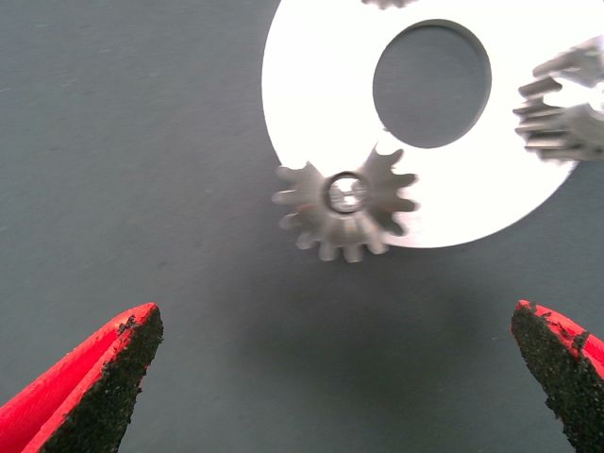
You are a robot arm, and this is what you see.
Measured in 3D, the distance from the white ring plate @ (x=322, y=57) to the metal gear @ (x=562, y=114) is 91 millimeters.
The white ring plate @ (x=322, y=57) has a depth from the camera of 149 millimeters.
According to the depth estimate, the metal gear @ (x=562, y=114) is 126 millimeters from the camera.
